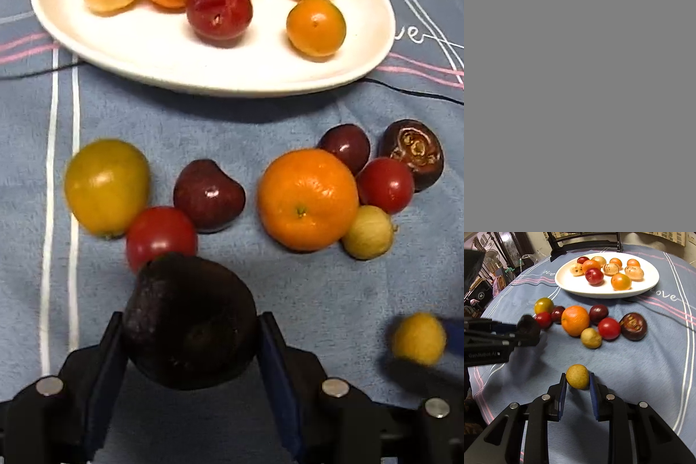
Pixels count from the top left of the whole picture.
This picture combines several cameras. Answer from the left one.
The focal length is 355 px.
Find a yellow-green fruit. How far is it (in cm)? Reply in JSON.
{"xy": [106, 187], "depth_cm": 13.6}
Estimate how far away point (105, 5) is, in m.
0.186
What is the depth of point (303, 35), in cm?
17.7
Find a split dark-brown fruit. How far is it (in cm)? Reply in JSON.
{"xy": [413, 153], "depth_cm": 16.5}
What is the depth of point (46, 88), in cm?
18.6
